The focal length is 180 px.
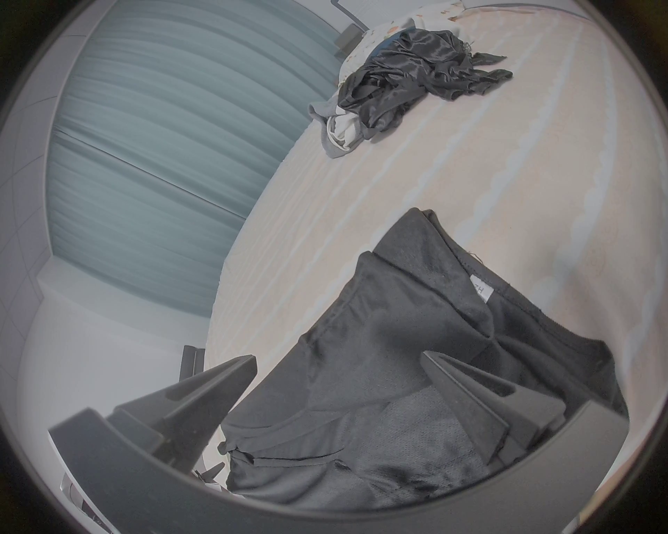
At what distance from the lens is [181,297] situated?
1833 mm

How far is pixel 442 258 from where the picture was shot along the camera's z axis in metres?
0.13

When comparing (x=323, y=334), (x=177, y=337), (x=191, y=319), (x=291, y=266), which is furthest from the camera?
(x=191, y=319)

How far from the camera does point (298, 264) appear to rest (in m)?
0.32

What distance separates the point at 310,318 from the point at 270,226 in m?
0.42

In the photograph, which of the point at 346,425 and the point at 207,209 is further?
the point at 207,209

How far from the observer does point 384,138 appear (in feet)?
0.86

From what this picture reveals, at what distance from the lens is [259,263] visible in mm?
522

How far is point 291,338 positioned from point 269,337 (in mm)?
83

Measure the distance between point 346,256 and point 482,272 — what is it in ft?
0.51

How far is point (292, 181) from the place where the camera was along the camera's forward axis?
58.1 centimetres

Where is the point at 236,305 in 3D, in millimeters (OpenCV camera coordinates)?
(-350, 137, 588)

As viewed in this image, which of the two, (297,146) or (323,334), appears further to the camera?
(297,146)

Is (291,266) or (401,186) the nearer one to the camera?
(401,186)

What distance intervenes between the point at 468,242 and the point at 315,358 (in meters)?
0.18

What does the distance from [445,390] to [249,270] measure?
24.61 inches

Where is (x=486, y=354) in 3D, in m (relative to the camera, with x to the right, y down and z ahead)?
(0.093, 0.053, 0.083)

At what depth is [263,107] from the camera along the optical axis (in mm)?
1004

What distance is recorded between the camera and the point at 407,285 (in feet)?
0.45

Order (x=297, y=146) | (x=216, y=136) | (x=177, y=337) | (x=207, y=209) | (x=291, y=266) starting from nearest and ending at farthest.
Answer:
1. (x=291, y=266)
2. (x=297, y=146)
3. (x=216, y=136)
4. (x=207, y=209)
5. (x=177, y=337)

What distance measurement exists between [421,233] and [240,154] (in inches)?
61.88

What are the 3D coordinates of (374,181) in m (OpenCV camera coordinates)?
(0.059, -0.124, 0.243)

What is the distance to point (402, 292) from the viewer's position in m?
0.14
